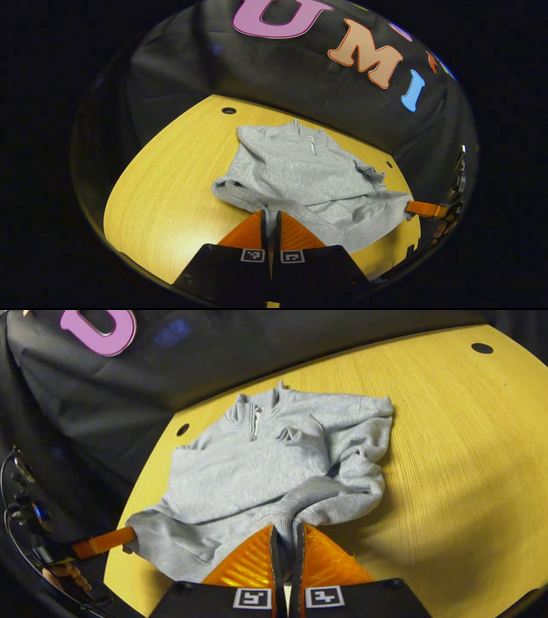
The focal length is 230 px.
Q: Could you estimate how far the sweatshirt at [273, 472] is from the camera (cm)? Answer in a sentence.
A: Its depth is about 30.6cm.
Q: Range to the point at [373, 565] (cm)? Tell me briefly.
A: Roughly 20.9cm from the viewpoint.
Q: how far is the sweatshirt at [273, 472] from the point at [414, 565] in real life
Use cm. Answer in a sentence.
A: I'd say 22.8cm.
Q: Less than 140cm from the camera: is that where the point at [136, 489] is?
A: Yes
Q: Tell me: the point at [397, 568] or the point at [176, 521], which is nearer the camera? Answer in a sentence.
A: The point at [397, 568] sits closer.
